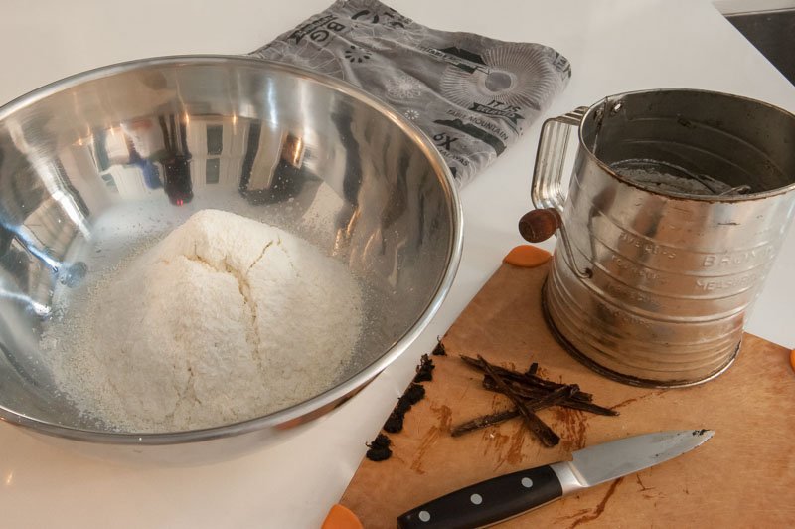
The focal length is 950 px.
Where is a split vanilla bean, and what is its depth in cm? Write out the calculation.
Location: (528, 399)
Opposite edges: (484, 387), (617, 413)
Size in pixels = √((617 - 484)² + (413 - 387)²) = 136 px
Physical size ≈ 6.9 cm
Depth = focal length × physical size / size in pixels = 950 × 6.9 / 136 = 48.2 cm
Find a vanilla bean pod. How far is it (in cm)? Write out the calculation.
Location: (542, 393)
Opposite edges: (483, 382), (618, 414)
Size in pixels = √((618 - 483)² + (414 - 382)²) = 139 px
Physical size ≈ 7.1 cm
Depth = focal length × physical size / size in pixels = 950 × 7.1 / 139 = 48.5 cm
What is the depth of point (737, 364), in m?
0.504
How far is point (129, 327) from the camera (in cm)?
47.9
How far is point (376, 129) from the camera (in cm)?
54.9
